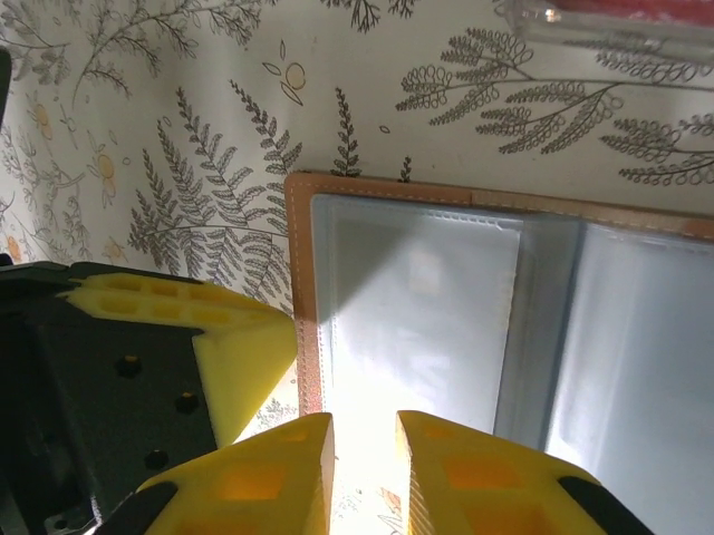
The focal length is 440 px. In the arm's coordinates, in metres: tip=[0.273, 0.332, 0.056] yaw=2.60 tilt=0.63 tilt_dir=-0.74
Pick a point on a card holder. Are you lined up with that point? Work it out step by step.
Card holder: pixel (446, 322)
Where the gripper would land if lowered straight down: (432, 367)
Offset right in the image ~ 0.003 m
Offset up in the image ~ 0.014 m
Image right, in the arm's axes = (cos(yaw), sin(yaw)) = (cos(2.60), sin(2.60)) = (-0.857, 0.516)
Image up, in the arm's axes = (-sin(yaw), cos(yaw)) = (-0.516, -0.857)
Move = offset right * image right + offset up * image up = 0.003 * (-0.857, 0.516) + 0.014 * (-0.516, -0.857) = (-0.010, -0.010) m
Target = tip + move = (0.273, 0.332) + (-0.010, -0.010) = (0.263, 0.322) m
Length of the move = sqrt((-0.010)**2 + (-0.010)**2) = 0.014 m
Lined up (within 0.02 m)? 0.014 < 0.02, so yes
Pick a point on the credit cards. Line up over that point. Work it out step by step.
Credit cards: pixel (618, 18)
Where the gripper would land if lowered straight down: (432, 367)
Offset right in the image ~ 0.032 m
Offset up in the image ~ 0.081 m
Image right, in the arm's axes = (cos(yaw), sin(yaw)) = (cos(2.60), sin(2.60)) = (-0.857, 0.516)
Image up, in the arm's axes = (-sin(yaw), cos(yaw)) = (-0.516, -0.857)
Move = offset right * image right + offset up * image up = 0.032 * (-0.857, 0.516) + 0.081 * (-0.516, -0.857) = (-0.069, -0.053) m
Target = tip + move = (0.273, 0.332) + (-0.069, -0.053) = (0.204, 0.279) m
Length of the move = sqrt((-0.069)**2 + (-0.053)**2) = 0.087 m
Already lined up (within 0.02 m)? 0.087 >= 0.02, so no
